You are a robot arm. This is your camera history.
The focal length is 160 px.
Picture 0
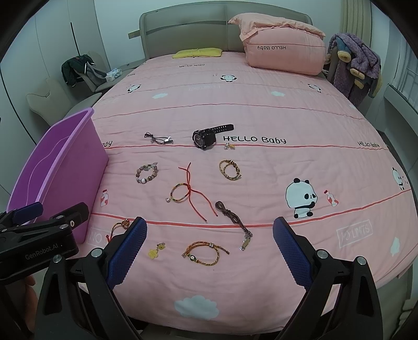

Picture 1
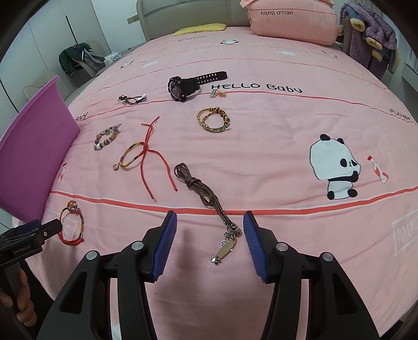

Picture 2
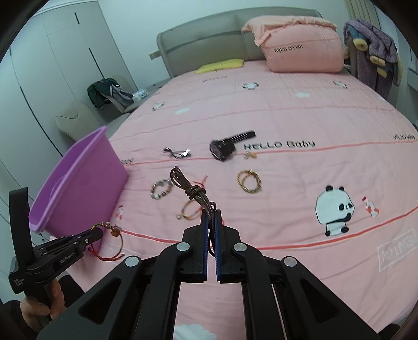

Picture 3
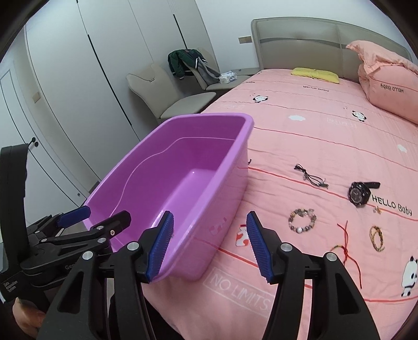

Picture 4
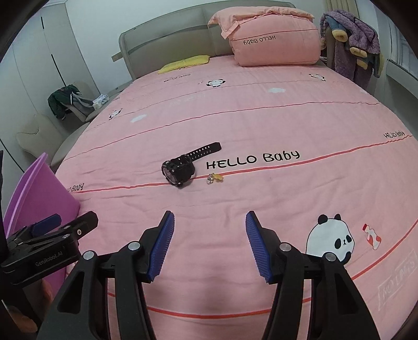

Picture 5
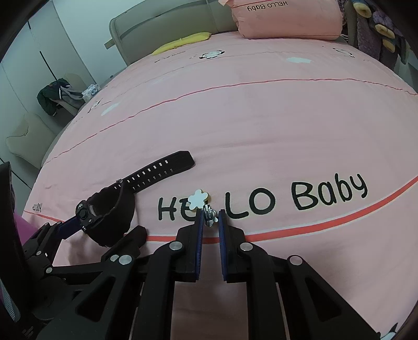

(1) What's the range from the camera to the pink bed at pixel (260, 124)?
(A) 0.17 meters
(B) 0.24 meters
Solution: A
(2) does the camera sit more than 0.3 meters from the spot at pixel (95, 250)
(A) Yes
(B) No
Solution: B
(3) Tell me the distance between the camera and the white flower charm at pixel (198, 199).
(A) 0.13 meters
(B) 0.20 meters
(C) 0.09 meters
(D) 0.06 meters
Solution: A
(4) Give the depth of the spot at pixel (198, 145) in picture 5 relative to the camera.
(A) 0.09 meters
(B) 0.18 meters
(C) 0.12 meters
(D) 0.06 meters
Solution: B
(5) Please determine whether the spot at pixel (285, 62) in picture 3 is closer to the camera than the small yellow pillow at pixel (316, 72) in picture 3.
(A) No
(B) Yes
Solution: A
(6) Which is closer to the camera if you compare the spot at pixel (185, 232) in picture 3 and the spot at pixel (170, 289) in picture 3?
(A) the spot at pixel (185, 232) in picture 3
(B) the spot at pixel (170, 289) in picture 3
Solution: A
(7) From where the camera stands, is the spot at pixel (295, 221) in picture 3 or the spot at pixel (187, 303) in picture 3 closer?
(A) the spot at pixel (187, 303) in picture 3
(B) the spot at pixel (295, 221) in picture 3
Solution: A
